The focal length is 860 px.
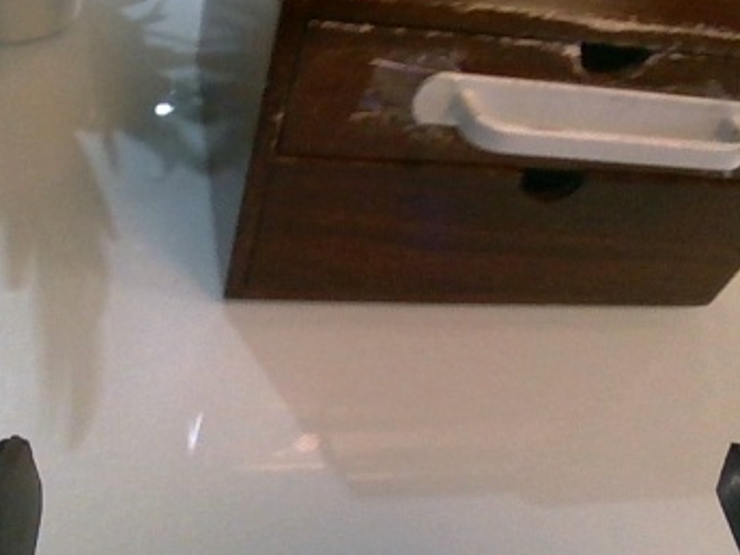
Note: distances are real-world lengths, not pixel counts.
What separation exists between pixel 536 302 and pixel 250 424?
21.6 cm

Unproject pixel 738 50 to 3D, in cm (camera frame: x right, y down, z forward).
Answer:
(18.5, -11.4, 45.0)

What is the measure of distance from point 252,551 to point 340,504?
5.5 cm

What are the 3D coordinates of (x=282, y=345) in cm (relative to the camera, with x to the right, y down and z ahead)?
(-5.2, 4.0, 50.5)

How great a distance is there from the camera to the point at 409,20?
394 millimetres

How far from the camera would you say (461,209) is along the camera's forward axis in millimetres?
486

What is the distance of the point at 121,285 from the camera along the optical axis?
50.7 cm

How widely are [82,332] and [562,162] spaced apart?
0.922ft

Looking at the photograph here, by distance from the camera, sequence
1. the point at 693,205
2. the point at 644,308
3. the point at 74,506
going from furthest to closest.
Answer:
the point at 644,308 > the point at 693,205 > the point at 74,506

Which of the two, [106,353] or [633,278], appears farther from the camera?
[633,278]

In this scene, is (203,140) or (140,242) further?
(203,140)

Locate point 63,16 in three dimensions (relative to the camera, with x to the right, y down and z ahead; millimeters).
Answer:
(-243, -207, 662)

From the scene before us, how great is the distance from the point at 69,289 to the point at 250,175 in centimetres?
14.1

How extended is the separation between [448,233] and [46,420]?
0.24m

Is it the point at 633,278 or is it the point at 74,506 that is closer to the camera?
the point at 74,506

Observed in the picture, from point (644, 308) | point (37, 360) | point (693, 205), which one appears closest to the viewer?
point (37, 360)

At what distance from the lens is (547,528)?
469 mm

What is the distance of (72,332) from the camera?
474 millimetres

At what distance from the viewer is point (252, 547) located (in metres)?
0.41

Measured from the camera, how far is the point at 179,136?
0.62m

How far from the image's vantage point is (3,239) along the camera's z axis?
50.9cm

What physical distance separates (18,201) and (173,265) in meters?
0.11

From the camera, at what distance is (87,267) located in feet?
1.67
